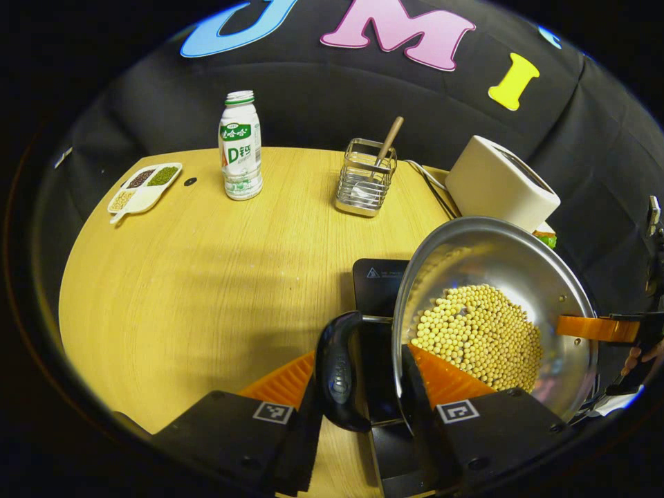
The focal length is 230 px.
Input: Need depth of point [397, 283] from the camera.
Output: 21.3 cm
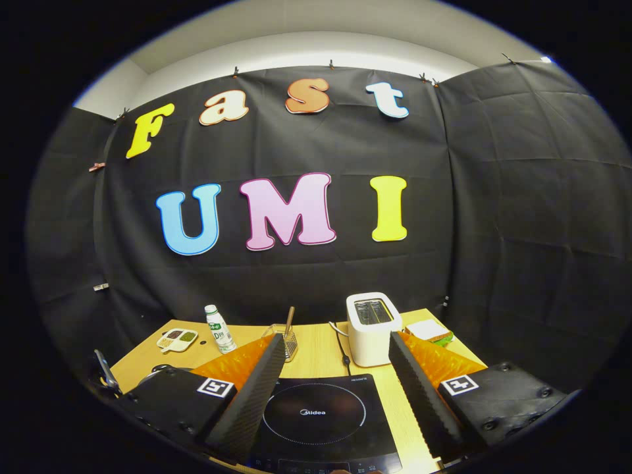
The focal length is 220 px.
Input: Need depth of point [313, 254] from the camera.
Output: 90.3 cm
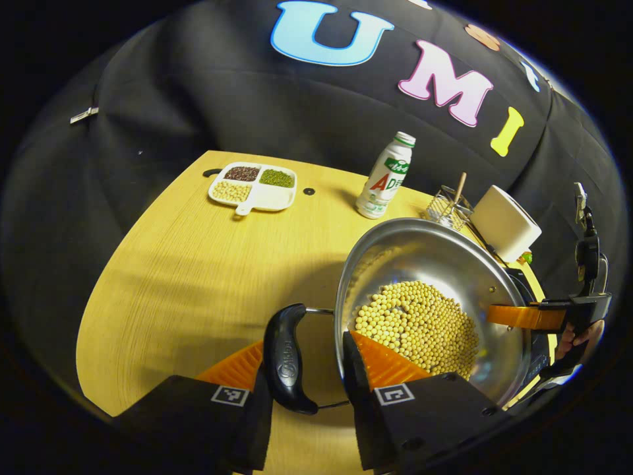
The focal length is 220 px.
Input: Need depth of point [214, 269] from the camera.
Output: 25.5 cm
